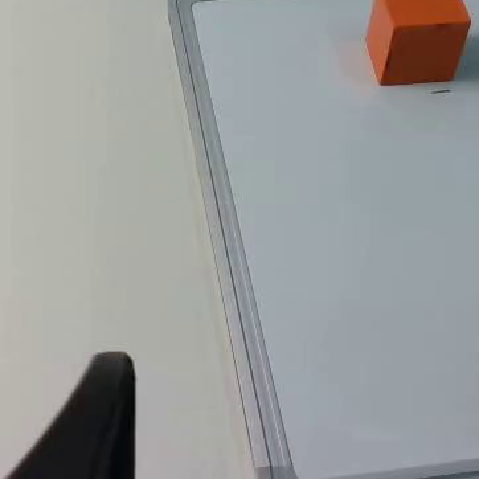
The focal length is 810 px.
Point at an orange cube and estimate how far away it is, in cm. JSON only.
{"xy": [421, 21], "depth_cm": 50.8}
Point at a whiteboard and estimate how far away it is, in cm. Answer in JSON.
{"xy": [414, 220], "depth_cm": 47.3}
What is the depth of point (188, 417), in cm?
40.0
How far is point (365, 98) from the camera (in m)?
0.543
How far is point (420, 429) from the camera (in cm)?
39.1
